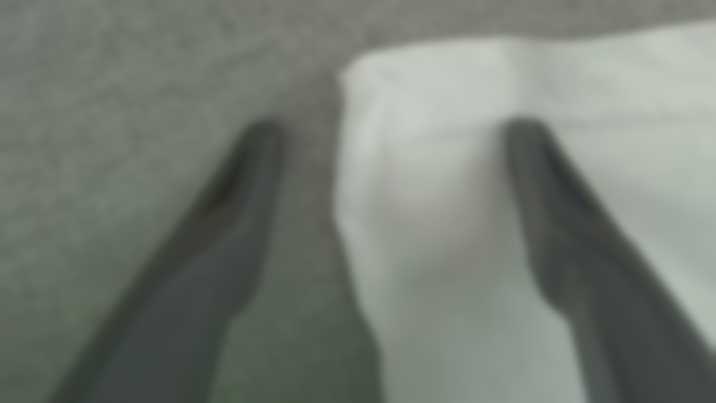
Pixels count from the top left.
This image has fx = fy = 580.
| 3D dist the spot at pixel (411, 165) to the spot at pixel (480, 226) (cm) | 1.6 |
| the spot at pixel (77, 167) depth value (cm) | 9.6 |
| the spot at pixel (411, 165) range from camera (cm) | 9.6 |
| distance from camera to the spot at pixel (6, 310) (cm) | 9.9 |
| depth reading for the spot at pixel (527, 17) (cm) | 9.3 |
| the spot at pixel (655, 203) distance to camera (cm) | 9.5 |
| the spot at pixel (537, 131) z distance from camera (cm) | 9.3 |
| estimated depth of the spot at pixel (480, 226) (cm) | 9.8 |
